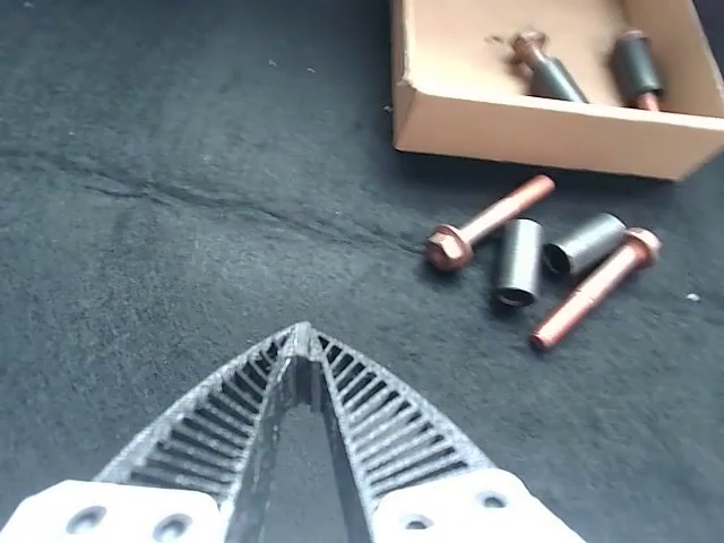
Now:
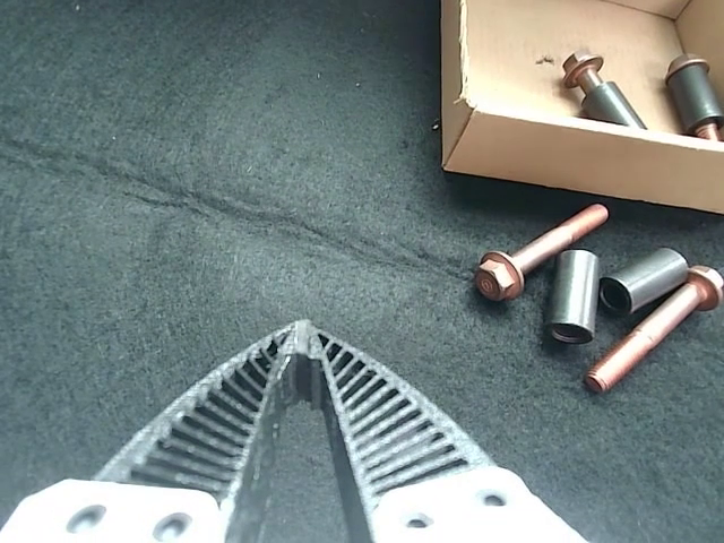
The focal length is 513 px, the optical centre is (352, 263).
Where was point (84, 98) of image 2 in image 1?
[40, 96]
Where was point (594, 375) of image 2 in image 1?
[538, 334]
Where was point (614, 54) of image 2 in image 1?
[561, 30]
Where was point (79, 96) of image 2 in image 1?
[35, 94]
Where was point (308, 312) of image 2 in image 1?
[269, 292]
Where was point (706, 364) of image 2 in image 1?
[646, 320]
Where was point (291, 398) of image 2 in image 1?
on the gripper
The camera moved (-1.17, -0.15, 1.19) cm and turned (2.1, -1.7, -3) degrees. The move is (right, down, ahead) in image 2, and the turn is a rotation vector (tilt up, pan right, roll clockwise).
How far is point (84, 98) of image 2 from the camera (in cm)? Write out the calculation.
Match in image 1: (40, 96)
Lens distortion: small
Corrected for the turn = (40, 96) rotated by (-2.1, 1.7, 3) degrees = (72, 104)
Shift in x = 72 - 84 = -12 px
Pixels from centre = 72 - 352 = -280 px
Depth = (focal length × move right - pixels from centre × move ahead) / shift = (513 × (-1.17) - (-280) × 1.19) / (-12) = (-600.21 - (-333.2)) / (-12) = -267.01 / (-12) = 22.3 cm
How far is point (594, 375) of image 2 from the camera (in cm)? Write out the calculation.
Match in image 1: (538, 334)
Lens distortion: small
Corrected for the turn = (538, 334) rotated by (-2.1, 1.7, 3) degrees = (552, 364)
Shift in x = 552 - 594 = -42 px
Pixels from centre = 552 - 352 = 200 px
Depth = (focal length × move right - pixels from centre × move ahead) / shift = (513 × (-1.17) - 200 × 1.19) / (-42) = (-600.21 - 238) / (-42) = -838.21 / (-42) = 20.0 cm
